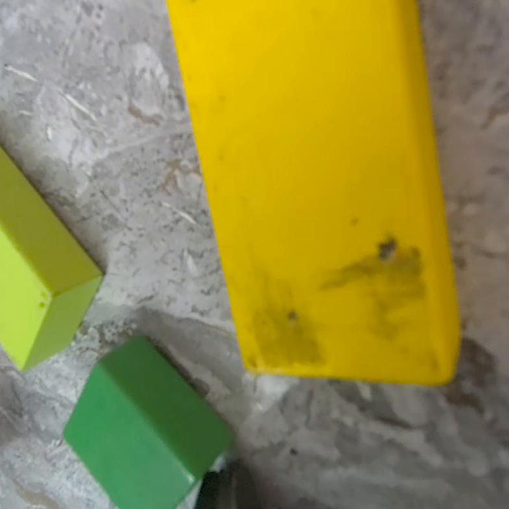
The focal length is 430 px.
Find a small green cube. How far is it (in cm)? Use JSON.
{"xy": [148, 438], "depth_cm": 8.9}
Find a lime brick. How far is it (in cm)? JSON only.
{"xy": [23, 271], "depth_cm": 9.6}
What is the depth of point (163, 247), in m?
0.094
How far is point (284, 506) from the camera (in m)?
0.080
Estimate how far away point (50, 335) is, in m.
0.105
